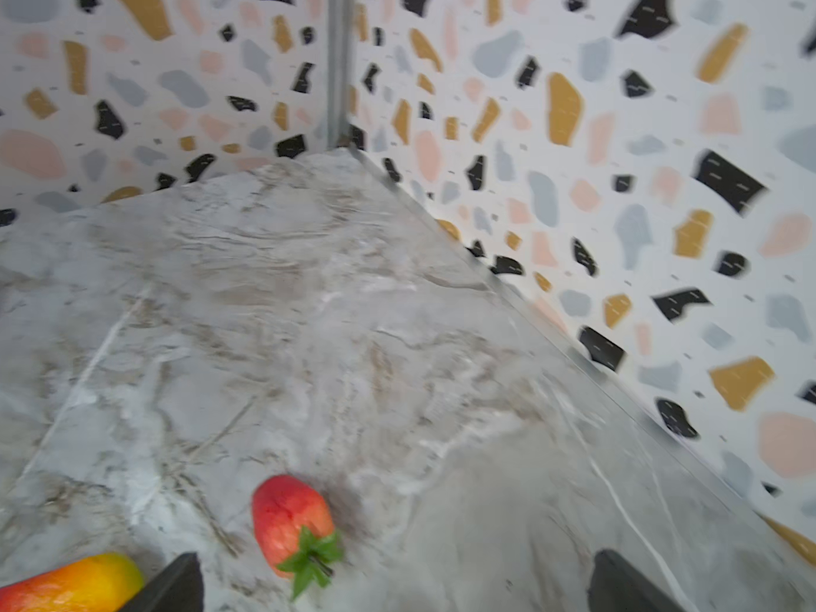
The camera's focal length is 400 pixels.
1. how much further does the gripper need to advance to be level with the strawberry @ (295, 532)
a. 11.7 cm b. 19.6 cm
a
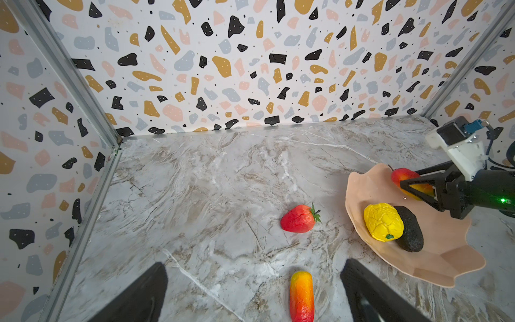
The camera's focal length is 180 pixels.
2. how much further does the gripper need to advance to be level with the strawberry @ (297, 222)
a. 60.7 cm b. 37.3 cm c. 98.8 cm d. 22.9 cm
d
